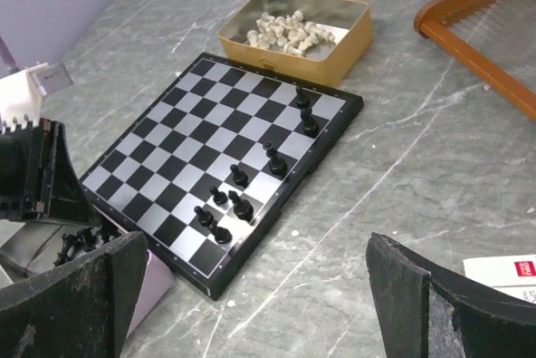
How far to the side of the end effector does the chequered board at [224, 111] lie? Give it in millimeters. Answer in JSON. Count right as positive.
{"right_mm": -55}
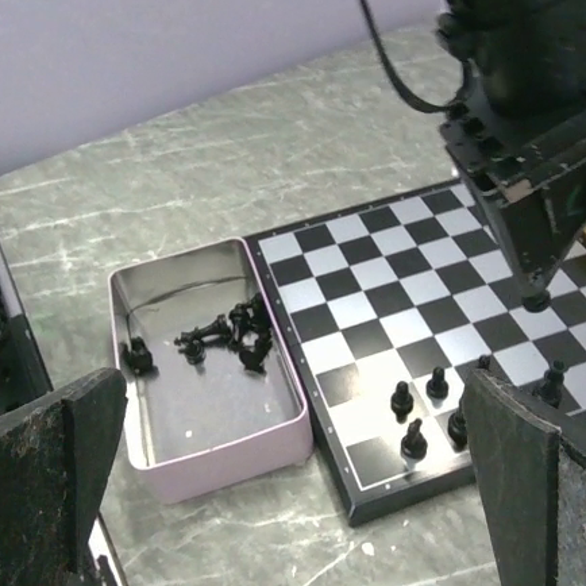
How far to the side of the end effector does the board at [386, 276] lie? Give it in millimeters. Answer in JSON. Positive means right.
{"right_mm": 64}
